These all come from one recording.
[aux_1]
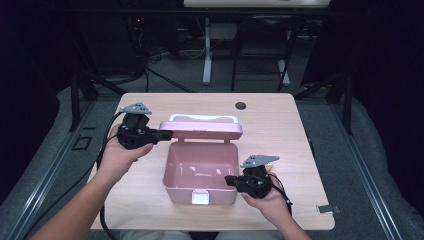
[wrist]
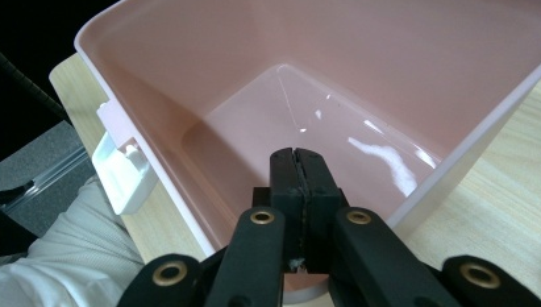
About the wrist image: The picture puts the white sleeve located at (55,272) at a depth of 12 inches.
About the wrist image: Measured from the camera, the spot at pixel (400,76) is 8 inches away.
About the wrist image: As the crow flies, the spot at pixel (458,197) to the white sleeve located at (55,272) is 15 inches.
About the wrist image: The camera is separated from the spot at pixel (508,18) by 5 inches.
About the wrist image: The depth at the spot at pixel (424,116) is 8 inches.
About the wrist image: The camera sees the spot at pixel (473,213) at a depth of 7 inches.
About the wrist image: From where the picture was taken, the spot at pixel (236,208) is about 9 inches away.
